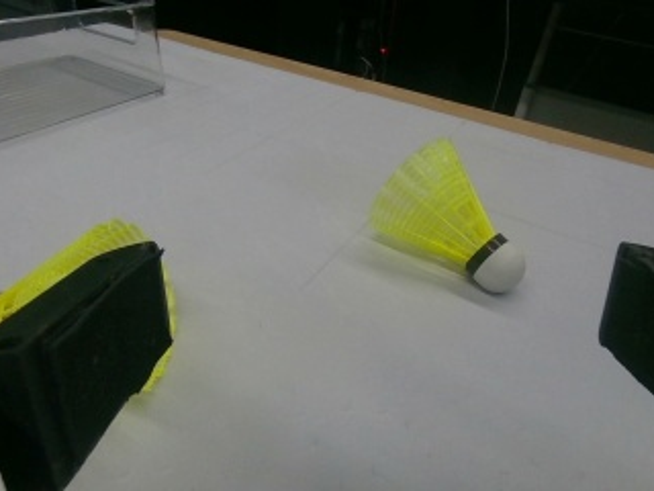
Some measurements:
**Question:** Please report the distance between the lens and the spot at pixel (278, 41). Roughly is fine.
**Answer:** 66 inches

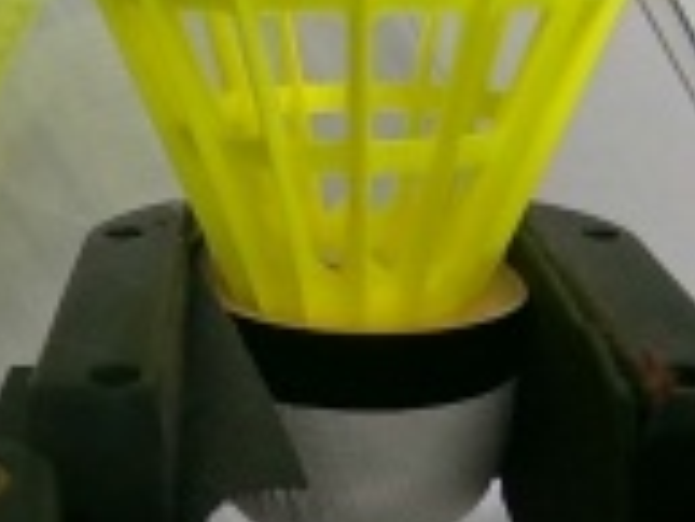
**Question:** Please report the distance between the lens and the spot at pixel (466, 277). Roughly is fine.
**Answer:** 3 inches

